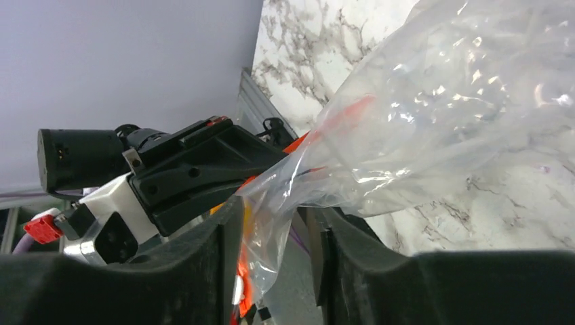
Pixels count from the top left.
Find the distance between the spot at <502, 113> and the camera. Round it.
I'd estimate 10 inches.
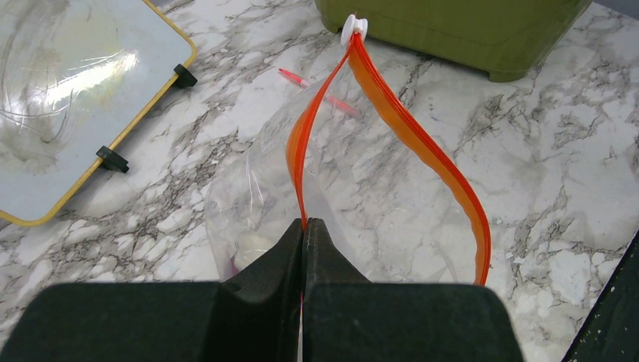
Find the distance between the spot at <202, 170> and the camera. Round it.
I'd estimate 15 inches.
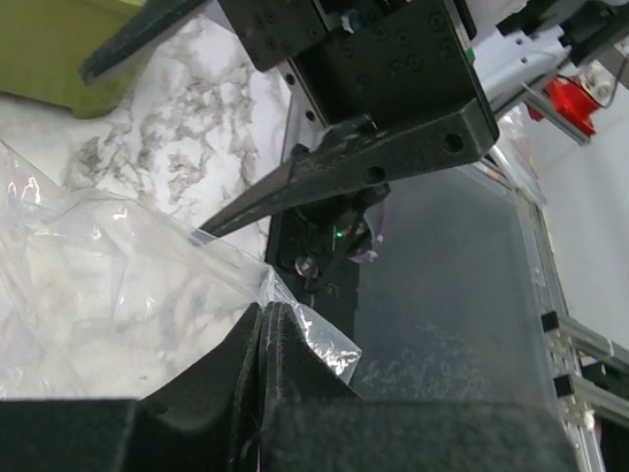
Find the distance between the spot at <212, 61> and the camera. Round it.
I'd estimate 26 inches.
